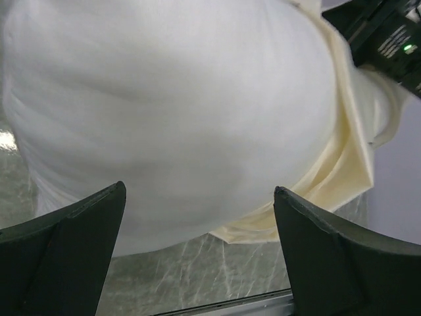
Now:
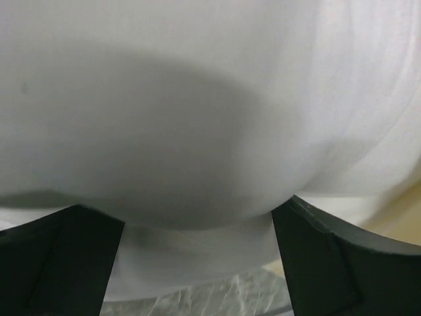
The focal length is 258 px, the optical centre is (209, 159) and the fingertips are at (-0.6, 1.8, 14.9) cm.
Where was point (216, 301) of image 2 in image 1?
[208, 282]
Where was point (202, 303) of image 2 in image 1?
[198, 282]
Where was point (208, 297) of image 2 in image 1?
[202, 278]
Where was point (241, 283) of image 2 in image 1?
[227, 269]
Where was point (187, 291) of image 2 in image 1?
[187, 271]
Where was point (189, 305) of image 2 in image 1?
[188, 283]
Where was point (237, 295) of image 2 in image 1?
[224, 279]
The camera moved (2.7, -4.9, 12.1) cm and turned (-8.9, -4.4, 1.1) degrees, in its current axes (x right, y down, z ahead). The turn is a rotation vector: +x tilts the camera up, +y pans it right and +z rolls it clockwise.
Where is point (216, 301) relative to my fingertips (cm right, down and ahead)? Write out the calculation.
In image 1: (208, 282)
Lens distortion: small
Without the rotation = (208, 282) rotated by (8.9, 4.4, -1.1) degrees = (229, 236)
Parallax in y = 236 - 301 = -65 px
Pixels from centre = 236 - 159 = 77 px
Depth = (focal length × move down - pixels from centre × move ahead) / parallax = (258 × (-4.9) - 77 × 12.1) / (-65) = (-1264.2 - 931.7) / (-65) = -2195.9 / (-65) = 33.8 cm
Right of the camera = (x - centre x) × depth / focal length = (216 - 209) × 33.8 / 258 = 0.9 cm
Down from the camera = (y - centre y) × depth / focal length = (301 - 159) × 33.8 / 258 = 18.6 cm
Offset = (right, down, depth) - fingertips = (0.9, 18.6, 33.8) - (-0.6, 1.8, 14.9) = (1.5, 16.8, 18.9) cm
Between the fingers? no
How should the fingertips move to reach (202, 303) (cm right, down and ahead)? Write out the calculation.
In image 1: (198, 282)
Lens distortion: small
Without the rotation = (198, 282) rotated by (8.9, 4.4, -1.1) degrees = (220, 236)
Parallax in y = 236 - 303 = -67 px
Pixels from centre = 236 - 159 = 77 px
Depth = (focal length × move down - pixels from centre × move ahead) / parallax = (258 × (-4.9) - 77 × 12.1) / (-67) = (-1264.2 - 931.7) / (-67) = -2195.9 / (-67) = 32.8 cm
Right of the camera = (x - centre x) × depth / focal length = (202 - 209) × 32.8 / 258 = -0.9 cm
Down from the camera = (y - centre y) × depth / focal length = (303 - 159) × 32.8 / 258 = 18.3 cm
Offset = (right, down, depth) - fingertips = (-0.9, 18.3, 32.8) - (-0.6, 1.8, 14.9) = (-0.3, 16.5, 17.9) cm
Between the fingers? no
